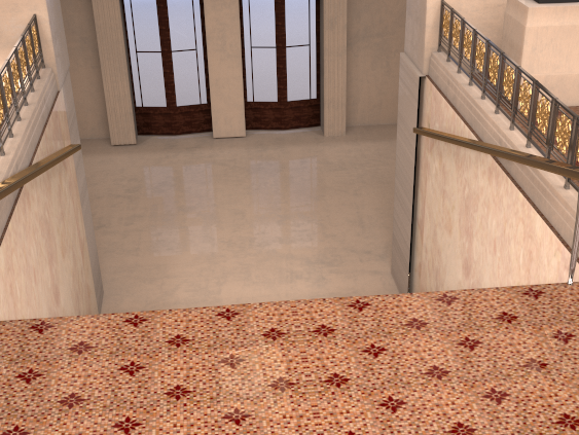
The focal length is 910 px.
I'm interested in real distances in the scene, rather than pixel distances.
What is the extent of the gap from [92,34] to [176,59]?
5.05 feet

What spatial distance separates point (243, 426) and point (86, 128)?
14.0 metres

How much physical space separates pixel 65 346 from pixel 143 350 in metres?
0.47

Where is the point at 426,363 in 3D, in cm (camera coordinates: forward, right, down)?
(507, 78, 82)

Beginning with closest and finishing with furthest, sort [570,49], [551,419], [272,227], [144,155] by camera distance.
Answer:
[551,419] → [570,49] → [272,227] → [144,155]

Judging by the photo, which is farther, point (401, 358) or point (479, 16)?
point (479, 16)

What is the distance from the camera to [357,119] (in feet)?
60.0

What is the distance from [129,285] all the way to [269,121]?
647 centimetres

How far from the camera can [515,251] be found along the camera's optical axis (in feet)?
24.5

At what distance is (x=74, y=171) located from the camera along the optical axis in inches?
416

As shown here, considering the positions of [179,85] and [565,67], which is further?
[179,85]

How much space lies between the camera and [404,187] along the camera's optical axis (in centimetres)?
1138

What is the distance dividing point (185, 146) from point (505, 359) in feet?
42.2

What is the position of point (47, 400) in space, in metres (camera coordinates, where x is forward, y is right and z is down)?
(4.82, -1.30, 0.98)

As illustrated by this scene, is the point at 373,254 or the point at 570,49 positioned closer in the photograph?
the point at 570,49

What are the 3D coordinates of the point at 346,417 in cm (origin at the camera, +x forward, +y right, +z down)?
(462, 29, 103)

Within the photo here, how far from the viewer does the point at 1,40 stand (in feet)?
32.3

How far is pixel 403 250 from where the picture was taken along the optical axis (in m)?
11.6

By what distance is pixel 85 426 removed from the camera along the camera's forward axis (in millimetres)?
4601

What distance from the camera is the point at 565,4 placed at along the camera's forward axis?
8.98 m

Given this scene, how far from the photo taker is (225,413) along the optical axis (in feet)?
15.3

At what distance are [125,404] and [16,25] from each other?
6.12 metres

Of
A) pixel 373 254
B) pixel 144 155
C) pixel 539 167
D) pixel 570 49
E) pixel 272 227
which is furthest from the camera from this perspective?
pixel 144 155
